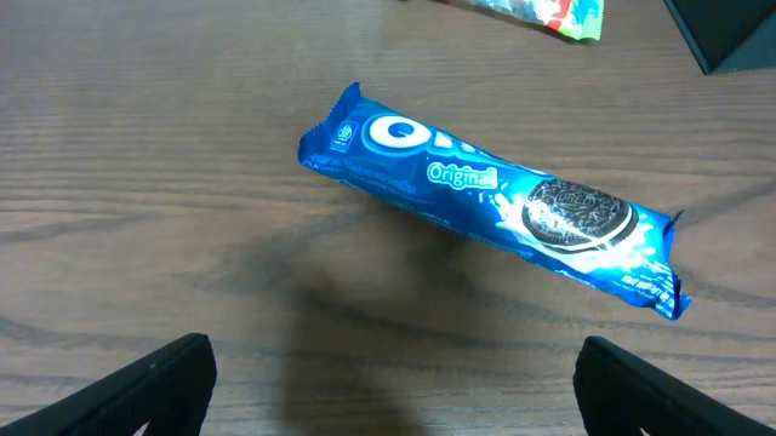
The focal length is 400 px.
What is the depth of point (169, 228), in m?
0.214
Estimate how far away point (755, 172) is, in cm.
22.1
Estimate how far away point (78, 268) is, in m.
0.207
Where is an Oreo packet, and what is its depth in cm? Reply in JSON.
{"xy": [594, 236], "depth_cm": 16.6}
